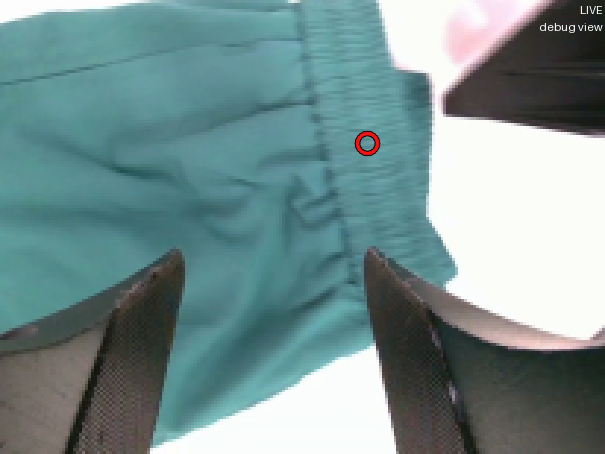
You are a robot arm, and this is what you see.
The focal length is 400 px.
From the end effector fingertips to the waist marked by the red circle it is 11.8 cm.
